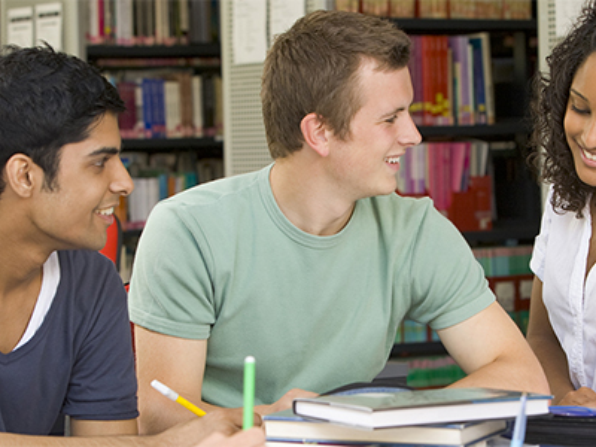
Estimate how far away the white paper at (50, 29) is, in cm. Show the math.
Opposite edges: (55, 2), (55, 50)
Actual size ≈ 21.1 cm
Size in the image = 50 - 2 = 48 px
Focal length ≈ 800 px
Depth = focal length × actual size / size in the image = 800 × 21.1 / 48 = 351.7 cm
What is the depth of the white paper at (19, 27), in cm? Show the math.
Opposite edges: (20, 7), (20, 47)
Actual size ≈ 18.2 cm
Size in the image = 47 - 7 = 40 px
Depth = focal length × actual size / size in the image = 800 × 18.2 / 40 = 364.0 cm
